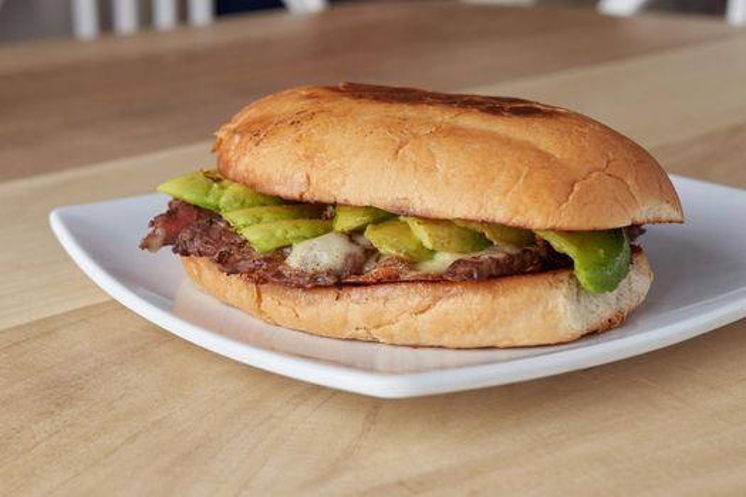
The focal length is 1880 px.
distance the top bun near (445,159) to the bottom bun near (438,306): 46 mm.
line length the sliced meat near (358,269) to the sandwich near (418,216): 28 mm.
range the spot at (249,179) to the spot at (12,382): 108 mm.
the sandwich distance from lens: 587 mm.
